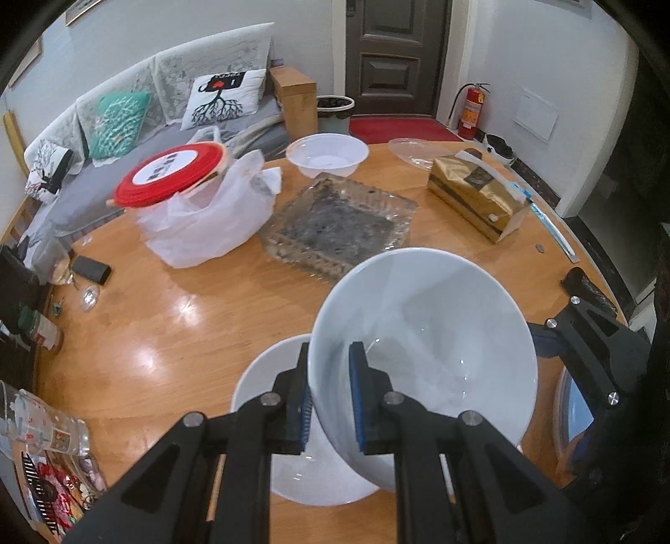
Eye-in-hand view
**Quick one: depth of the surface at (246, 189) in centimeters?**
about 25.6 cm

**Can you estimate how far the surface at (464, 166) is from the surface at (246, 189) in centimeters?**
about 31.4 cm

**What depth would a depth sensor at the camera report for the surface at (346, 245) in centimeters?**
about 31.7 cm

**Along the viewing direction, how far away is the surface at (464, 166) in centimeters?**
about 32.7 cm

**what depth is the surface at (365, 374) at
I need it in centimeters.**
about 9.4 cm

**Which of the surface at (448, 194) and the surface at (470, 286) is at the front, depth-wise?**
the surface at (470, 286)

